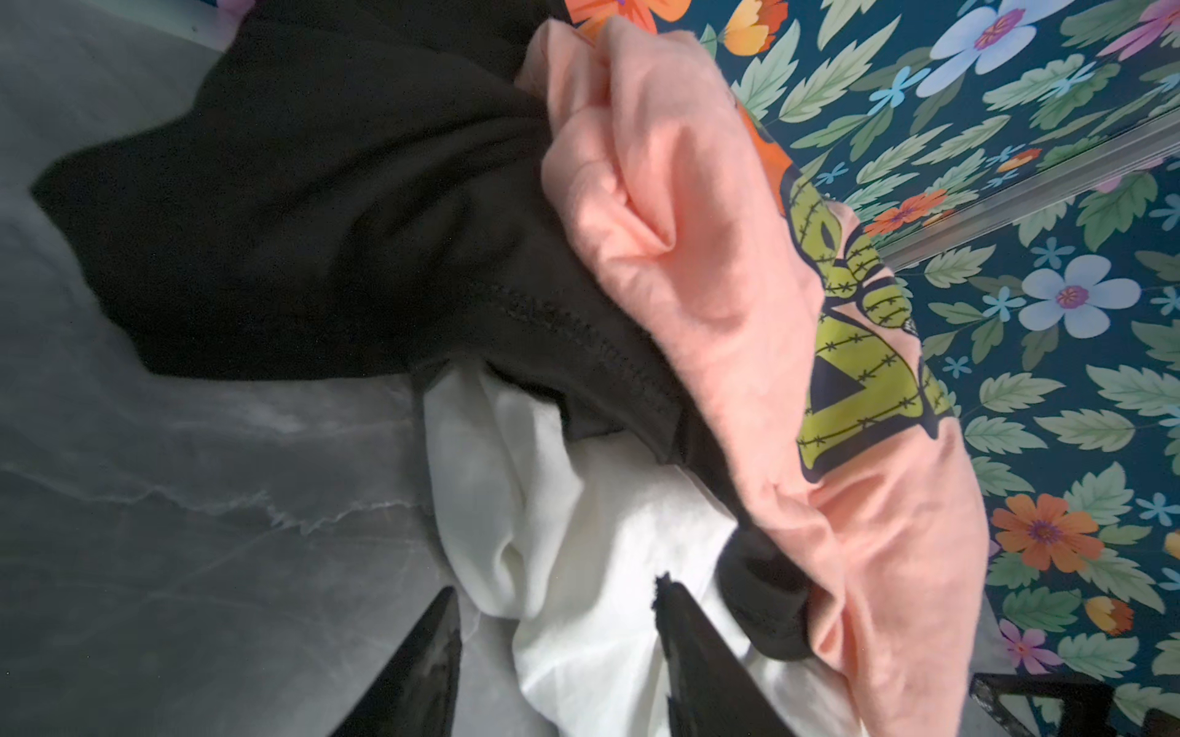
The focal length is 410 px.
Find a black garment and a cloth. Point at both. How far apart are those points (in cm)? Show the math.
Black garment: pixel (326, 228), depth ~ 11.4 cm
Cloth: pixel (759, 295), depth ~ 10.7 cm
Offset across the image ~ 11.8 cm
Depth offset = 11.4 - 10.7 = 0.7 cm
Straight-line distance = sqrt(offset across the image**2 + depth offset**2) = sqrt(11.8**2 + 0.7**2) = 11.8 cm
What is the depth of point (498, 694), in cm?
13.2
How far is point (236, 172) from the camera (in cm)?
9.8
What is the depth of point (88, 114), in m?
0.11
